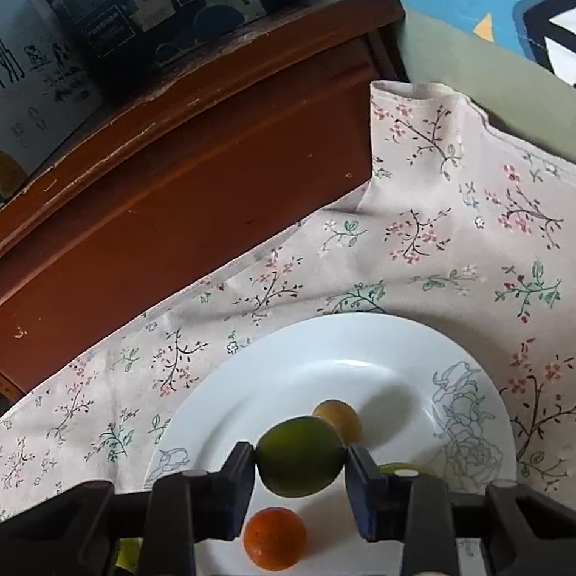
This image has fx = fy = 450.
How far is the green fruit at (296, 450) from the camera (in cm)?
14.4
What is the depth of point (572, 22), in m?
0.114
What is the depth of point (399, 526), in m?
0.096
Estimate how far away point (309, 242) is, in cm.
34.8
